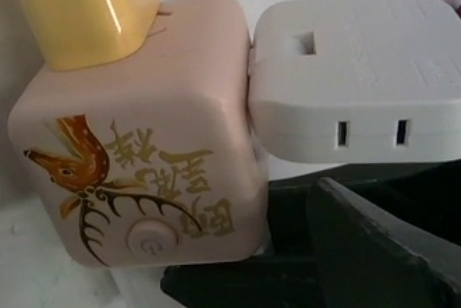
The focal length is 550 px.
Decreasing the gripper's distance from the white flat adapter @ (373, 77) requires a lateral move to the right.
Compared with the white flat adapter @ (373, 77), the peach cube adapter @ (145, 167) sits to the left in the photo.
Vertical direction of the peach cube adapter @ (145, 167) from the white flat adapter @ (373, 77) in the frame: down
